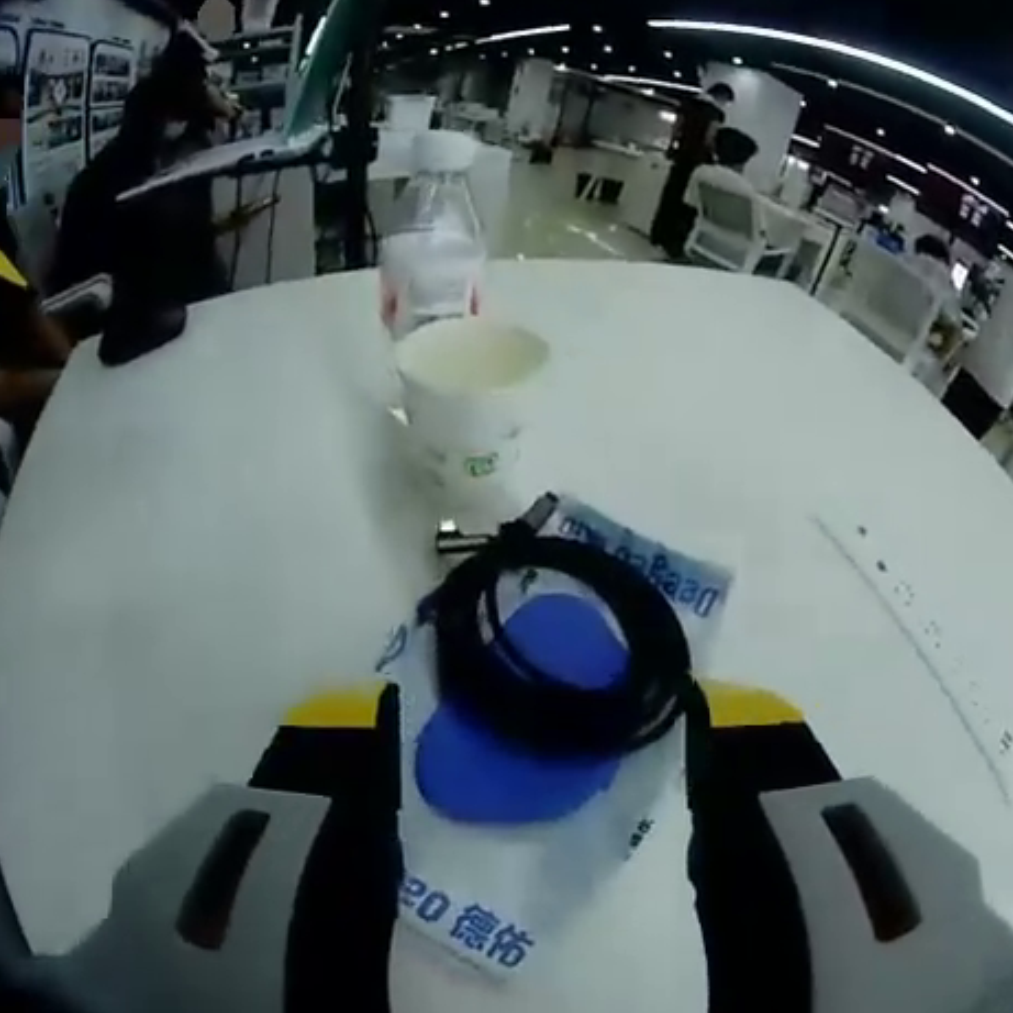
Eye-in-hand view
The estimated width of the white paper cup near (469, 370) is 56 mm.
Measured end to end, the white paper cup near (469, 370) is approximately 89 mm.
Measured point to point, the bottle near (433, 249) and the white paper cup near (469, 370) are 73 mm apart.
